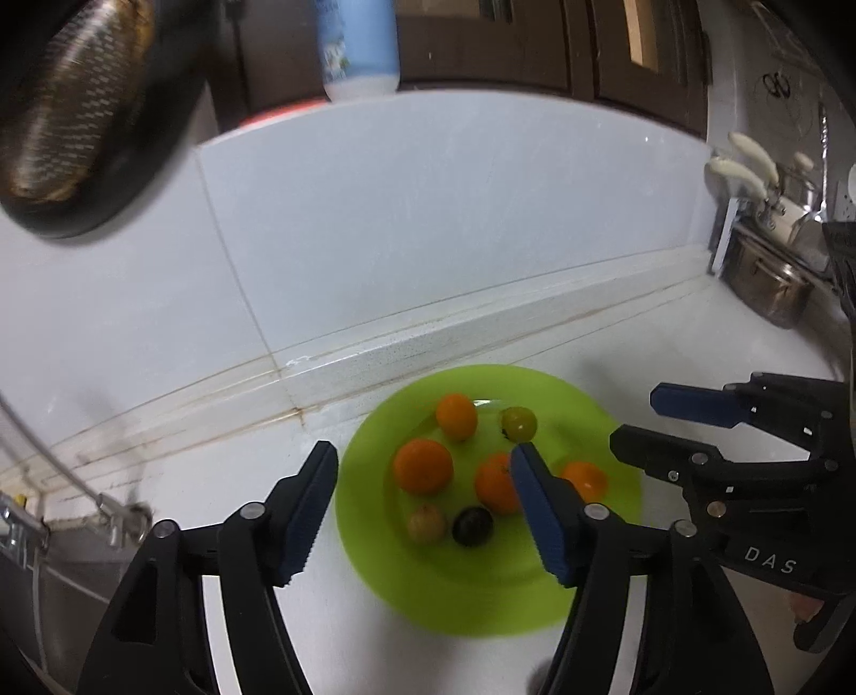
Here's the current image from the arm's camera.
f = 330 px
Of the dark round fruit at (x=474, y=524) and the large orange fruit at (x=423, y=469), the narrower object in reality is the dark round fruit.
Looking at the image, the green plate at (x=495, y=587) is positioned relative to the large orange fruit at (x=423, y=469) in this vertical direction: down.
